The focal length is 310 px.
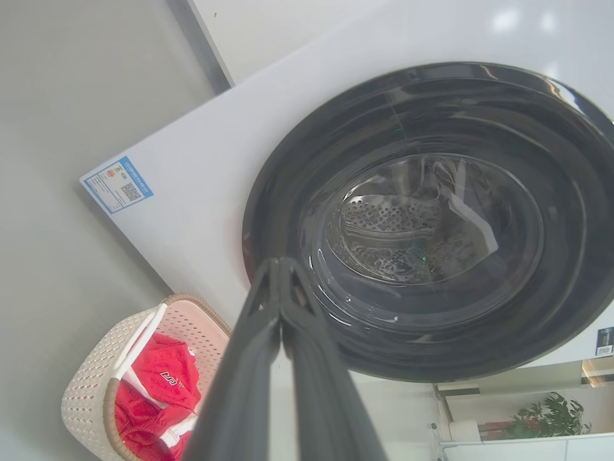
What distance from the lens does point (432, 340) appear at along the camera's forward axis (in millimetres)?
469

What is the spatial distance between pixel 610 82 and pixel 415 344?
0.376 m

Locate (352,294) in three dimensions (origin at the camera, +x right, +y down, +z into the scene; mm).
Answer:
(71, 99, 488)

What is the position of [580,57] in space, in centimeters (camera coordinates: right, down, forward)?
(25.1, -15.9, 29.7)

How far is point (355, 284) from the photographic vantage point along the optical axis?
0.489 meters

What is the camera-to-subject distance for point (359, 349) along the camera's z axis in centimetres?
47.9

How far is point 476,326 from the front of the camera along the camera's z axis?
45.6 centimetres

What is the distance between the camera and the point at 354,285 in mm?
489

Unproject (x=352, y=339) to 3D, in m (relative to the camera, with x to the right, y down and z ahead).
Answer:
(0.069, 0.167, 0.477)

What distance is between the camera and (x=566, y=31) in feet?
0.949

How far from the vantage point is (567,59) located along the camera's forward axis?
0.299 m

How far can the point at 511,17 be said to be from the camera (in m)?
0.288

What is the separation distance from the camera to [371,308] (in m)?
0.487
